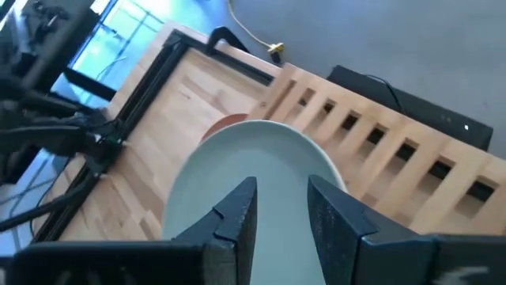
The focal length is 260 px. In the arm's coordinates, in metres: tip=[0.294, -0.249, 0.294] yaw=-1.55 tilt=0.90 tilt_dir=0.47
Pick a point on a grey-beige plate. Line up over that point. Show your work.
Grey-beige plate: pixel (258, 149)
Going straight down, the gripper lands at: (373, 236)
Gap right in the picture ≈ -0.070 m
Gap up in the picture ≈ 0.071 m
Picture right, in the arm's axes = (cos(yaw), sin(yaw)) = (cos(-1.55), sin(-1.55)) = (0.021, -1.000)
Picture up, in the arm's axes = (-sin(yaw), cos(yaw)) = (1.000, 0.021)
Move = gap right × picture right + gap up × picture up = -0.070 × (0.021, -1.000) + 0.071 × (1.000, 0.021) = (0.070, 0.071) m
Target = tip + move = (0.294, -0.249) + (0.070, 0.071) = (0.364, -0.178) m
Length of the move = √(0.070² + 0.071²) = 0.100 m
Lined up already (within 0.02 m)? 0.100 ≥ 0.02, so no
